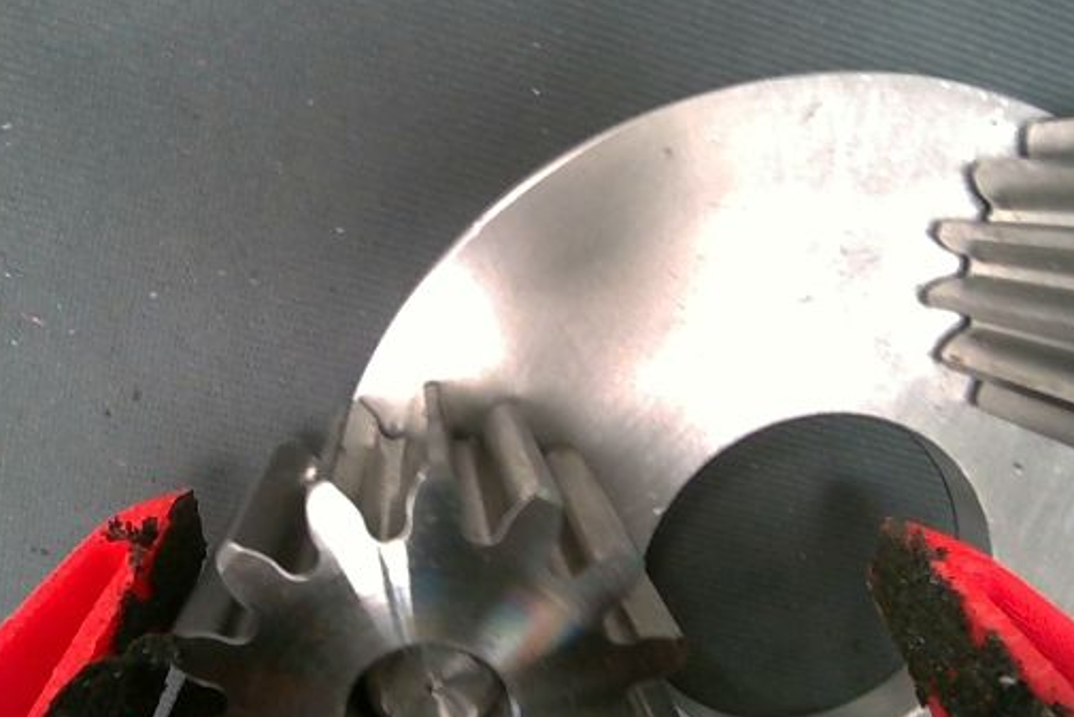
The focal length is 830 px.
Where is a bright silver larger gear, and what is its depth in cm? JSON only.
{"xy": [460, 647], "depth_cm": 7.7}
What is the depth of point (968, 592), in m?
0.08
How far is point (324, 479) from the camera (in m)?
0.08
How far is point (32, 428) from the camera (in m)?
0.11
